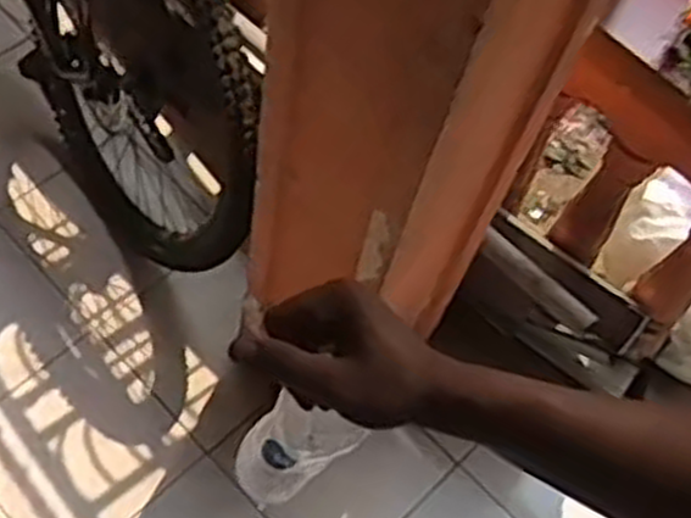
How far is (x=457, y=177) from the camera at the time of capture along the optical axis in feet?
4.834

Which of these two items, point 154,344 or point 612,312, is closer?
point 612,312

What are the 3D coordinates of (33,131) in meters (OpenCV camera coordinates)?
(-0.653, -0.268, 2.033)

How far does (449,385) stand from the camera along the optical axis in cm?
60.7

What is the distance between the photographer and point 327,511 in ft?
5.581

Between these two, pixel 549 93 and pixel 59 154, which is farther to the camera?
pixel 59 154

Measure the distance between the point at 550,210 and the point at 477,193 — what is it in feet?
2.384

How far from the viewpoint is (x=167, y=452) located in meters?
1.739

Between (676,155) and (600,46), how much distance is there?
0.194 m

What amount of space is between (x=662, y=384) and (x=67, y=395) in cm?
107.7

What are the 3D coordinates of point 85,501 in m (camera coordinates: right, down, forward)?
(-0.446, 0.416, 1.686)

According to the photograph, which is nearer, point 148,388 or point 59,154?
point 148,388

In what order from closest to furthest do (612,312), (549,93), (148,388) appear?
(549,93) < (612,312) < (148,388)

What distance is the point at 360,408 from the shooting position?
60.0 centimetres

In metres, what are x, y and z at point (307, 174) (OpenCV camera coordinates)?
(-0.050, -0.111, 1.282)

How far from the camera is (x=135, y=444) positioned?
68.37 inches

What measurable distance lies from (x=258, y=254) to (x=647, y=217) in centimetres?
76.6

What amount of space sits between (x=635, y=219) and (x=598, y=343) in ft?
0.961

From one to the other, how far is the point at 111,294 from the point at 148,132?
334 mm

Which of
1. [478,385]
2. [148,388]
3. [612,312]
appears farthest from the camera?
[148,388]

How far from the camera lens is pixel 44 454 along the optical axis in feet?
5.626

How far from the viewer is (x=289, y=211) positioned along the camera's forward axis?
4.466ft

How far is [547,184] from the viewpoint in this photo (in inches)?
87.18
